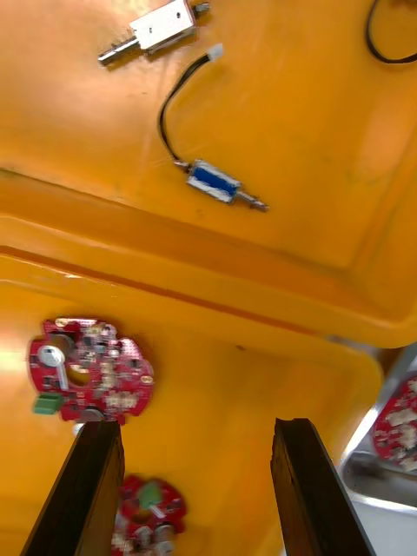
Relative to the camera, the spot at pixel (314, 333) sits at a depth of 174 millimetres.
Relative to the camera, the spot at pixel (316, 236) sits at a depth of 223 millimetres.
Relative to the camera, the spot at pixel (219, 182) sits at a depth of 195 millimetres.
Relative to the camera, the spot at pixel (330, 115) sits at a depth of 198 millimetres.
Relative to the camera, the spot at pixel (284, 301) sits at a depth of 166 millimetres.
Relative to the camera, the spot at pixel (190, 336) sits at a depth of 243 millimetres.
